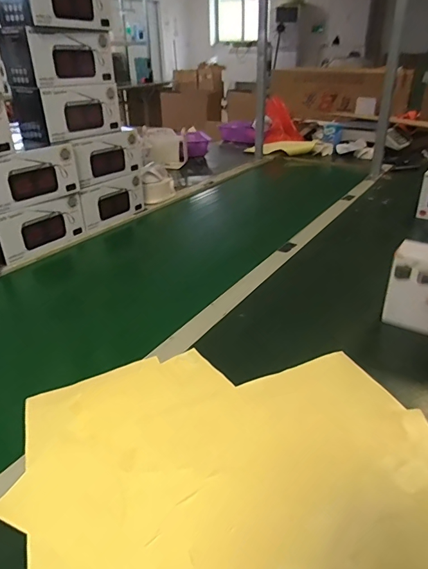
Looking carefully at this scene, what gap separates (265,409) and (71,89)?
765mm

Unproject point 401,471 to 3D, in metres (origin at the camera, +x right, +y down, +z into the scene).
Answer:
(0.188, 0.187, 0.403)

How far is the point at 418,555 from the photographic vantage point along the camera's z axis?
334mm

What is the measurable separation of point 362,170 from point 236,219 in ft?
1.853

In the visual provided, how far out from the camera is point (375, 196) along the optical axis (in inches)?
47.28

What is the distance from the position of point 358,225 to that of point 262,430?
2.122 feet

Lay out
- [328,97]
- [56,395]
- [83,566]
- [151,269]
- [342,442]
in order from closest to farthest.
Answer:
[83,566], [342,442], [56,395], [151,269], [328,97]

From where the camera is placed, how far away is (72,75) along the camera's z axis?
85.1 centimetres

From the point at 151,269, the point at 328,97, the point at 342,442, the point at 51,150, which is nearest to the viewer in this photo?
the point at 342,442

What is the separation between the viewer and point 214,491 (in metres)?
0.378

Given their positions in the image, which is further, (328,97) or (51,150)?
(328,97)

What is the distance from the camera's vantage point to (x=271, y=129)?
2.003 m

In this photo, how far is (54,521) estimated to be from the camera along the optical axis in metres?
0.365

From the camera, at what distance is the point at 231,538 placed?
34.3 cm

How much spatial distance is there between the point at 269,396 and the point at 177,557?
209mm

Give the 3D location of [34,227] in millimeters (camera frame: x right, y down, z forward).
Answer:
(-368, -118, 843)

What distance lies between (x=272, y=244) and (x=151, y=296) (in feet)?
2.624

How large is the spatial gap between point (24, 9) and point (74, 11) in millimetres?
96

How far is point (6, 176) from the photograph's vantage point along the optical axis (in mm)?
760

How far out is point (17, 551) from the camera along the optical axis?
1.142 ft

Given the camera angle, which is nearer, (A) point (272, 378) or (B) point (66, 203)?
(A) point (272, 378)

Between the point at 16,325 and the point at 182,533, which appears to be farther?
the point at 16,325

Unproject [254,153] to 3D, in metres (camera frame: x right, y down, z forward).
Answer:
(0.169, -0.548, 1.674)
